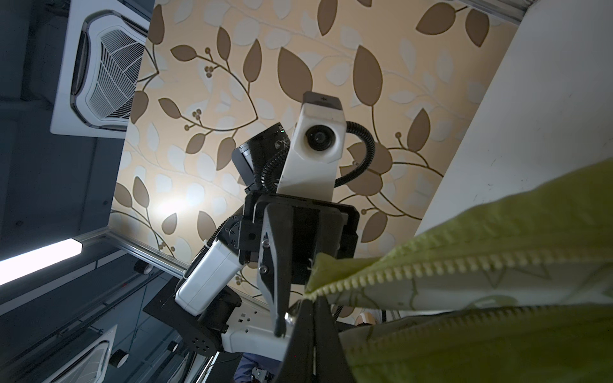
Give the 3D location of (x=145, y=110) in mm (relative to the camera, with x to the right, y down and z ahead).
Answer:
(-540, -228, 685)

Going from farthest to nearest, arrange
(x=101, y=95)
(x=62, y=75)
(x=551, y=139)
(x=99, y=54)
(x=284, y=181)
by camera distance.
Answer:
(x=101, y=95) > (x=99, y=54) > (x=62, y=75) > (x=551, y=139) > (x=284, y=181)

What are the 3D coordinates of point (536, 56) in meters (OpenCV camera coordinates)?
(0.411, -0.226, 0.396)

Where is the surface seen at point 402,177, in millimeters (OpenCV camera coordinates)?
(258, -24, 630)

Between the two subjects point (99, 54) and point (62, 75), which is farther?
point (99, 54)

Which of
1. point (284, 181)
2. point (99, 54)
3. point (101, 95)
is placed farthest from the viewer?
point (101, 95)

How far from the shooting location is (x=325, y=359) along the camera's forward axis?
0.063 m

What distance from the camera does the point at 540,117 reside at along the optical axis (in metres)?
0.334

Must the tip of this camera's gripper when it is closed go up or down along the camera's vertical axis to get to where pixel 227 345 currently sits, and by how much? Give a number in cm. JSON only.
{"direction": "down", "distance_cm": 22.6}

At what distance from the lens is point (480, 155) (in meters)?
0.440

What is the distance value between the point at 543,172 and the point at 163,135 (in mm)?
904

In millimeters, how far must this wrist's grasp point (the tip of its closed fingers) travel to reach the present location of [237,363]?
1035

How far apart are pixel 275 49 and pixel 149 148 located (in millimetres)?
504

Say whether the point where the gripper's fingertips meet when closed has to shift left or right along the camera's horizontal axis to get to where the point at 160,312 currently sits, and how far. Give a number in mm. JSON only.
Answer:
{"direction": "left", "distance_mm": 286}

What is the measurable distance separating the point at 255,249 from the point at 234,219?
0.353ft

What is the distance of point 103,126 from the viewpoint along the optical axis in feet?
5.646

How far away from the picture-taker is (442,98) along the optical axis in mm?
588

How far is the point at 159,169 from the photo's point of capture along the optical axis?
28.03 inches

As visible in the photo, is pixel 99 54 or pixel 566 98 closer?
pixel 566 98

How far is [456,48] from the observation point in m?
0.567

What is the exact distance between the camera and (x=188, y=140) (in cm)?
68.6

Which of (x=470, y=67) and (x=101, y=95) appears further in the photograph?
(x=101, y=95)

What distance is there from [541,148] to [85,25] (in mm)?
2320

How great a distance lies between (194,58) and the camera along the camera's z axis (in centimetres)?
64.5

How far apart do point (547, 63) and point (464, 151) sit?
0.188 metres

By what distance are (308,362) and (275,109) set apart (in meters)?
0.647

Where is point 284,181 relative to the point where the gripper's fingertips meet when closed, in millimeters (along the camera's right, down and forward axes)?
(-27, -55, 108)
